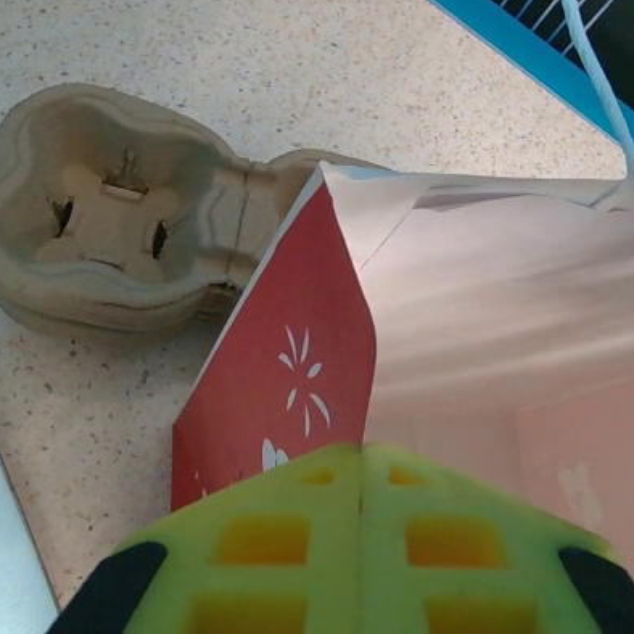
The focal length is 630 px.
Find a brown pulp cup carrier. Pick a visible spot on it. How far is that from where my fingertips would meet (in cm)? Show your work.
Where the fingertips would meet: pixel (360, 477), depth ≈ 9.3 cm
Brown pulp cup carrier: pixel (121, 224), depth ≈ 30.8 cm
Forward = object depth - fingertip depth = 30.8 - 9.3 = 21.5 cm
Right of the fingertips ≈ -11.5 cm
Down from the fingertips ≈ -4.5 cm
Straight-line distance = √(forward² + right² + down²) = √(21.5² + (-11.5)² + (-4.5)²) = 24.8 cm
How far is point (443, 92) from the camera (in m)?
0.503
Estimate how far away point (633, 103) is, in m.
0.586
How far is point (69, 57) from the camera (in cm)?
40.2
